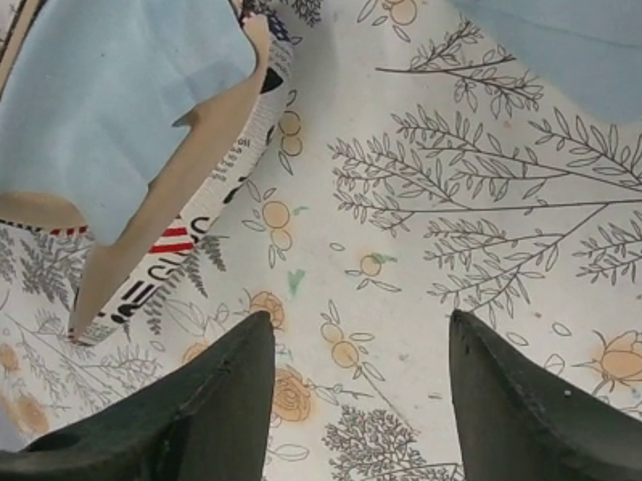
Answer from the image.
how much distance between gripper fingers and the light blue cloth at pixel (135, 41)
Answer: Around 14 cm, I'd say.
